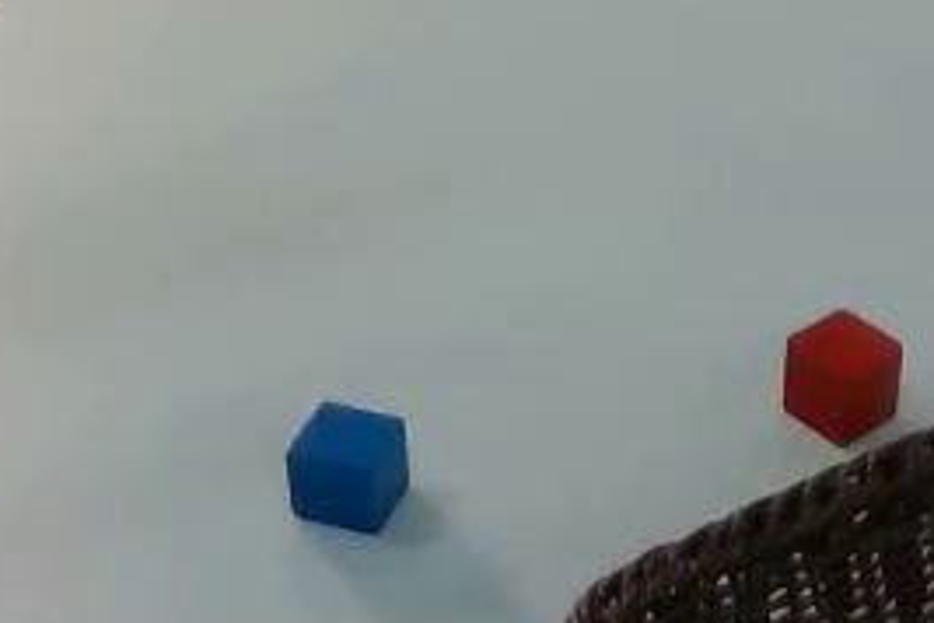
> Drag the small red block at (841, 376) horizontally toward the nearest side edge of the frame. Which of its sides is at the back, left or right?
left
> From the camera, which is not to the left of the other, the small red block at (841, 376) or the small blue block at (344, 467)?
the small red block
